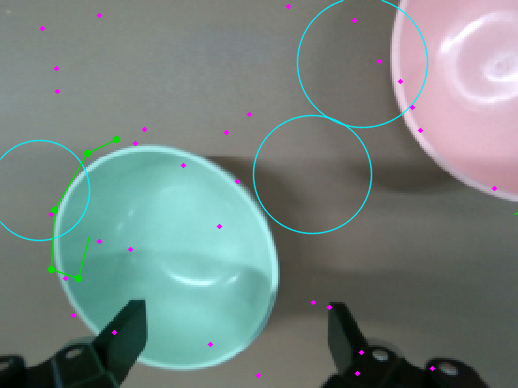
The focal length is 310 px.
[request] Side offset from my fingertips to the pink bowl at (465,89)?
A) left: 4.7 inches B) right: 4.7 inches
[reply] B) right: 4.7 inches
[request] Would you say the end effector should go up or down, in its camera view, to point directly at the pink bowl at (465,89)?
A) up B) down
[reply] A) up
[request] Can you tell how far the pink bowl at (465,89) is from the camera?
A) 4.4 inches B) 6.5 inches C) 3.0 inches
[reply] B) 6.5 inches
